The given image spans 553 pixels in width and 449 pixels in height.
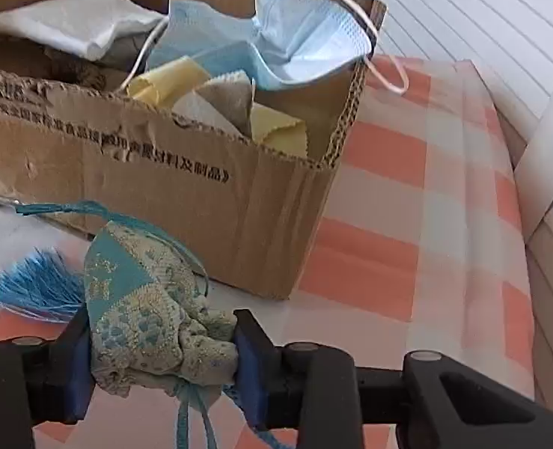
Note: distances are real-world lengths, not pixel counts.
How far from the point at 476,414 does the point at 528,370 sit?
0.20m

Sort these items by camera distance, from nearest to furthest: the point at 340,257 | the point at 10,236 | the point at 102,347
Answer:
the point at 102,347 < the point at 10,236 < the point at 340,257

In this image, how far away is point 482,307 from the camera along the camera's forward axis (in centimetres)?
27.5

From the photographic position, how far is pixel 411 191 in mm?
336

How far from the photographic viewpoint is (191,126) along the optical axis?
19.9 centimetres

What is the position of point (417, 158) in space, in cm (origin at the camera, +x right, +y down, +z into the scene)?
(9.6, -4.3, 36.6)

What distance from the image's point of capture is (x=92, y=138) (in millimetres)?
213

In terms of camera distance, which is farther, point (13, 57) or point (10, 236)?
point (13, 57)

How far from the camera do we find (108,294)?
12.4cm

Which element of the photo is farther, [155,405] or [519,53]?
[519,53]

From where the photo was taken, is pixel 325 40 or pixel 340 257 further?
pixel 325 40

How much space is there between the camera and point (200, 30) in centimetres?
31.4

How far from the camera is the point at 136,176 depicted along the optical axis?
219mm

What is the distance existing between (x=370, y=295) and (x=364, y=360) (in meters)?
0.04

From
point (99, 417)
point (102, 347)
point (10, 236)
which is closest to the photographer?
point (102, 347)

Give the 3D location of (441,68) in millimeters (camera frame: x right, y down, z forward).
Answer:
(163, -145, 509)

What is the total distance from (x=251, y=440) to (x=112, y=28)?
0.829ft

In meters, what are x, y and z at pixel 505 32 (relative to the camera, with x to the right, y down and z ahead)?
(0.223, -0.173, 0.474)

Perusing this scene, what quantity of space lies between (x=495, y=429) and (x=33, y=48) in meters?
0.37

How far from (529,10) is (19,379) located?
496 millimetres

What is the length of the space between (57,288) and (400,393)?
176 millimetres

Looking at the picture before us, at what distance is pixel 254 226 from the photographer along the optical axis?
0.22 m

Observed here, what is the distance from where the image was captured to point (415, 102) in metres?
0.43
